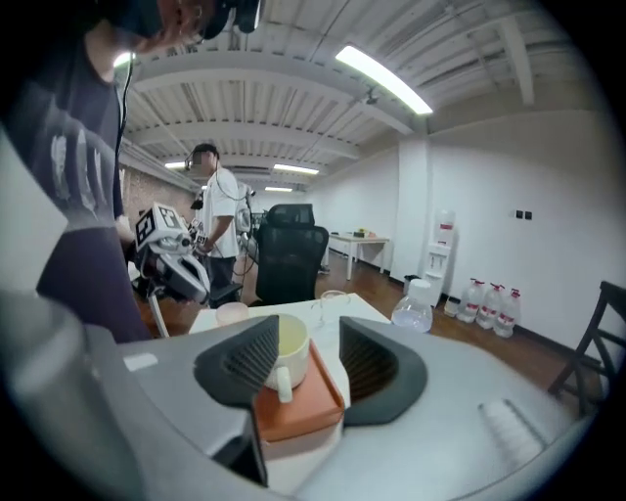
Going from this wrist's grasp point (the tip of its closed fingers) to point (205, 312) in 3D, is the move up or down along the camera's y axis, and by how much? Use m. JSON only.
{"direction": "down", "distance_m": 0.173}

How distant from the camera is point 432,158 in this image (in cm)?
171.2

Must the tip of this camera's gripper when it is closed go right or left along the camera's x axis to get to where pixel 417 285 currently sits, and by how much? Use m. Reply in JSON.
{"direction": "right", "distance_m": 0.159}

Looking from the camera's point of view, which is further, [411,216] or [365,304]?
[411,216]

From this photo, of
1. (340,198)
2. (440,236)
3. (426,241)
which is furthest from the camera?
(340,198)

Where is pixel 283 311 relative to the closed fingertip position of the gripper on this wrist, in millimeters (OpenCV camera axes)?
(-85, 170, 361)

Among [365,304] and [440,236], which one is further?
[440,236]

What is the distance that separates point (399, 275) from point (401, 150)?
85.58 inches

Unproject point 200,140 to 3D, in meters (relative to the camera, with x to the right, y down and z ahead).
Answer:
(-2.489, -2.373, 2.433)

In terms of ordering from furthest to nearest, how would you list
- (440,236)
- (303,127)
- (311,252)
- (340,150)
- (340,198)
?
(340,198) → (340,150) → (303,127) → (440,236) → (311,252)

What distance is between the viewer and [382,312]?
5.216ft

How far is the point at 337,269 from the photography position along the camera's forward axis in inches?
122.49

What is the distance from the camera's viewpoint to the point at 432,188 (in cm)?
181.8

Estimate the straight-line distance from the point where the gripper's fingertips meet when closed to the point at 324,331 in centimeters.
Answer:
34.3

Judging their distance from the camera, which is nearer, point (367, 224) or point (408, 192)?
point (408, 192)

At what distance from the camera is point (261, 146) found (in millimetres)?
3152

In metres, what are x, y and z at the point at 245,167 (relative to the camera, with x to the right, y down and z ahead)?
(-2.042, -2.430, 4.083)

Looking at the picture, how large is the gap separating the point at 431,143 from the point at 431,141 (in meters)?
0.036

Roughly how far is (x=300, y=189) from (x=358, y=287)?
421.0cm

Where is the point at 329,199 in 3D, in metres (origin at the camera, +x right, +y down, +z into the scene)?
(0.597, -1.480, 4.559)

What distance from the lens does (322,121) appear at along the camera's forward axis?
2187mm

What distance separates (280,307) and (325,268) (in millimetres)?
2609

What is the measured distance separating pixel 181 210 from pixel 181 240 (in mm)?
5305

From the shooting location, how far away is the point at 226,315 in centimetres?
30.3

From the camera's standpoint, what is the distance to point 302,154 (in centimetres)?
367.6

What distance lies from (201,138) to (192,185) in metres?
2.657

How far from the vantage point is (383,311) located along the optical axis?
1610 millimetres
